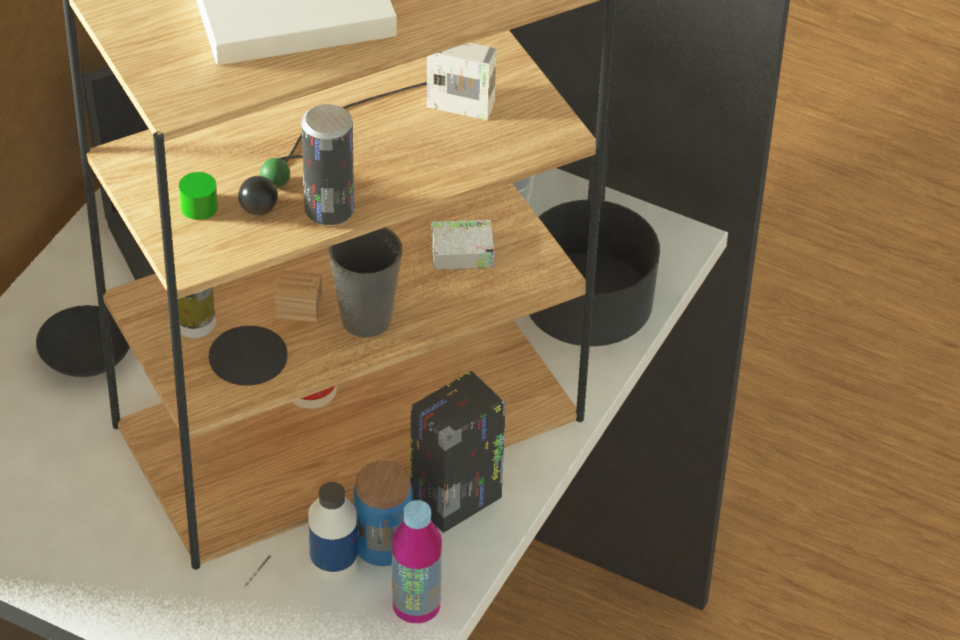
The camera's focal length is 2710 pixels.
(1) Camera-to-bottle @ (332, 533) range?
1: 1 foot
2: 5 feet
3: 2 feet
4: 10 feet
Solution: 4
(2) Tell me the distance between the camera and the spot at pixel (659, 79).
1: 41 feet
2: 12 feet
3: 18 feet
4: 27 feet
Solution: 2
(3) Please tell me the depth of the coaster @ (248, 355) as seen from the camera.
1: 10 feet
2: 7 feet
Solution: 1
